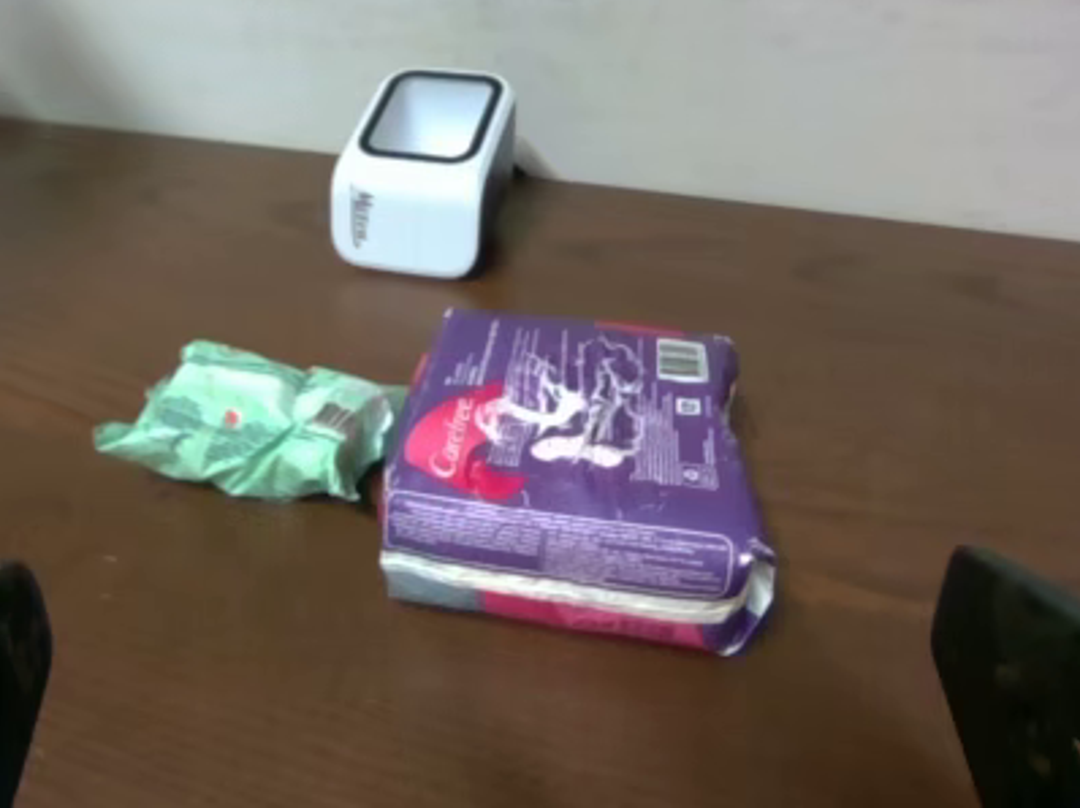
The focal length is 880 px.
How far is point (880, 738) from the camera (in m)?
0.260
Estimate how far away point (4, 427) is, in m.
0.389
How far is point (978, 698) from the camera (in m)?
0.089
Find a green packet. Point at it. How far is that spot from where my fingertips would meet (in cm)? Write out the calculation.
Where the fingertips would meet: at (476, 639), depth ≈ 9.5 cm
Green packet: at (253, 427), depth ≈ 33.9 cm
Ahead = object depth − fingertip depth = 33.9 − 9.5 = 24.4 cm
Right of the fingertips ≈ -8.6 cm
Down from the fingertips ≈ 0.8 cm
Distance = √(ahead² + right² + down²) = √(24.4² + (-8.6)² + 0.8²) = 25.9 cm
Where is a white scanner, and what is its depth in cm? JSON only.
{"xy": [427, 158], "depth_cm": 48.7}
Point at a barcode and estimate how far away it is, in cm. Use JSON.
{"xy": [682, 356], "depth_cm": 33.7}
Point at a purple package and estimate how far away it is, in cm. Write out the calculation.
Location: (573, 521)
Edges: (396, 455), (752, 498)
Size in pixels = √((752 − 396)² + (498 − 455)²) = 359 px
True size ≈ 11.4 cm
Distance from the camera = focal length × true size / size in pixels = 880 × 11.4 / 359 = 27.9 cm
